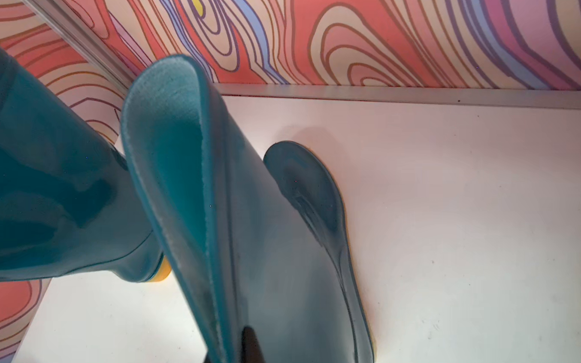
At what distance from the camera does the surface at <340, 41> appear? ~37.7 centimetres
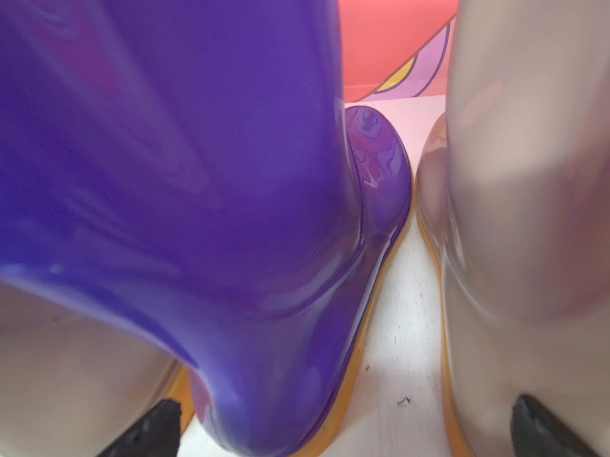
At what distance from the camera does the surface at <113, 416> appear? ~15.1 centimetres
